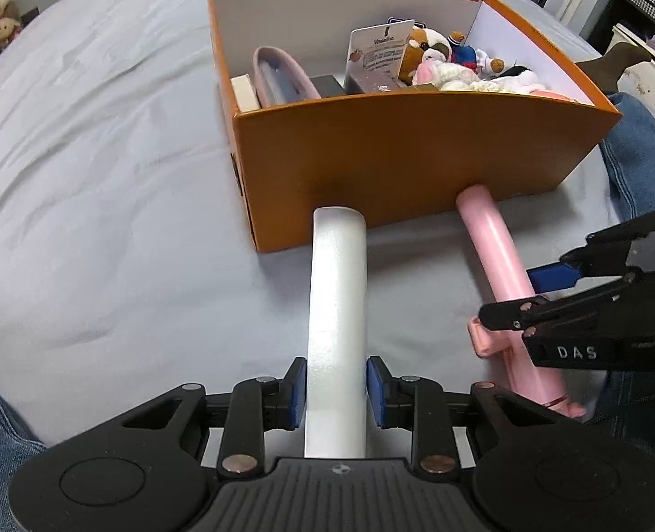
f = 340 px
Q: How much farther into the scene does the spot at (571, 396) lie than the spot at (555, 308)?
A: The spot at (571, 396) sits 49 mm further back.
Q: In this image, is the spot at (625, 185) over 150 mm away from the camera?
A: Yes.
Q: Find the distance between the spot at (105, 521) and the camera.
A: It's 35 mm away.
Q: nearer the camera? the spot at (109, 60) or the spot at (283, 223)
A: The spot at (283, 223) is nearer the lens.
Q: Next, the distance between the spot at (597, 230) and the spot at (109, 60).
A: Approximately 593 mm.
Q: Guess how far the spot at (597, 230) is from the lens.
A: Around 254 mm.
